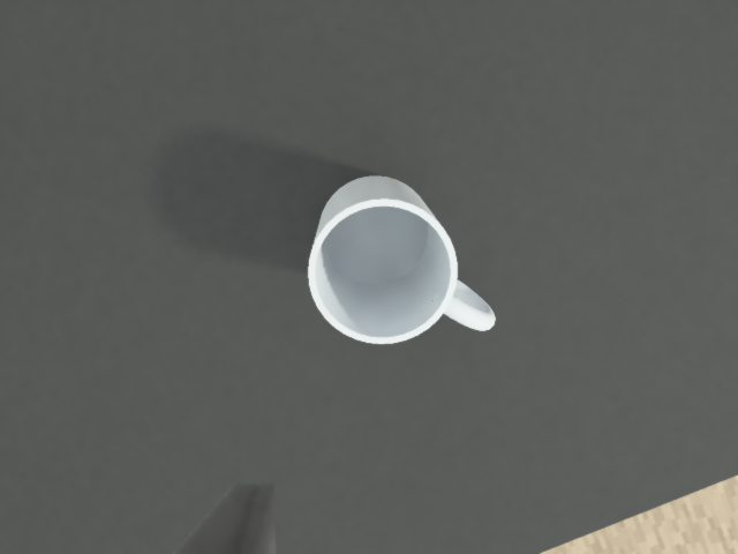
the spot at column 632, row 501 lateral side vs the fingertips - right
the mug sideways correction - left: 0.02 metres
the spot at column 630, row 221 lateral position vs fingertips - right: 0.13 metres
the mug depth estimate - 0.39 metres
